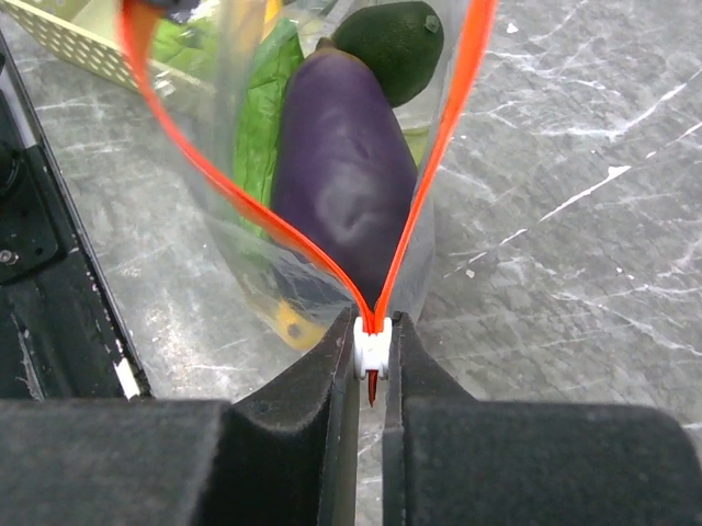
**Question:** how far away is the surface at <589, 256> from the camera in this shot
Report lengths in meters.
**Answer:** 0.373m.

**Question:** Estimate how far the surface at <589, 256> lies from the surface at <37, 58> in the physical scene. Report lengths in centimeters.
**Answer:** 54.3cm.

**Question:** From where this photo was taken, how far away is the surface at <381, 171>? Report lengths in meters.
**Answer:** 0.184m.

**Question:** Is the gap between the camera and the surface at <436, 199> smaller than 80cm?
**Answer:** Yep.

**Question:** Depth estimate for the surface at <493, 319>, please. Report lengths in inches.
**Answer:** 14.3in.

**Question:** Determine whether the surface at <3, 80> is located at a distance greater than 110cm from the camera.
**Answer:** Nope.

